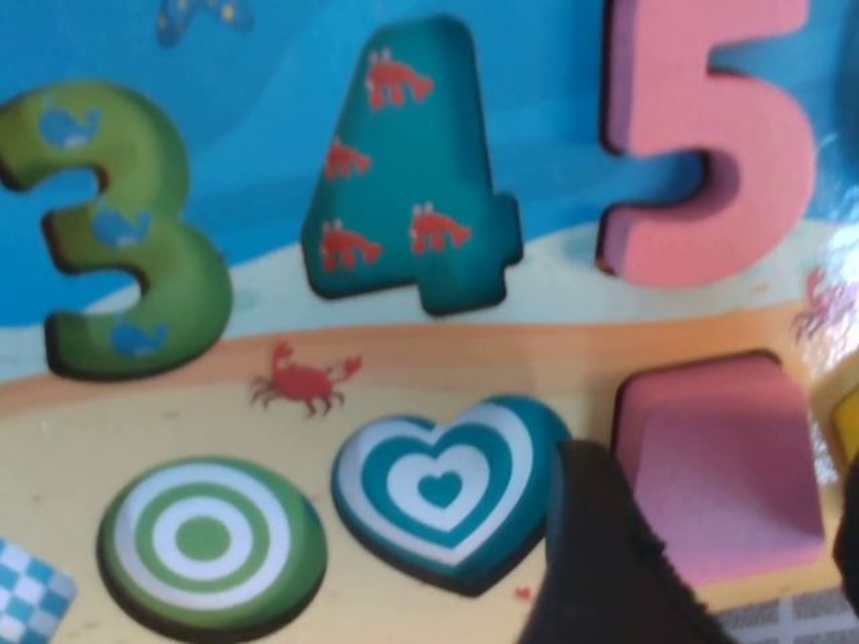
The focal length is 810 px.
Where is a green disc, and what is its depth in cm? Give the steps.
Location: (212, 550)
Edges: (98, 550), (326, 550)
Apparent size = 326 - 98 = 228 px
Actual size ≈ 3.5 cm
Depth = focal length × actual size / apparent size = 810 × 3.5 / 228 = 12.4 cm
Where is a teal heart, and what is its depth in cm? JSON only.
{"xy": [448, 502], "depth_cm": 13.0}
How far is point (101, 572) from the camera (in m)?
0.128
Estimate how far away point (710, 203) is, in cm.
10.7
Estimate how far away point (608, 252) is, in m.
0.111
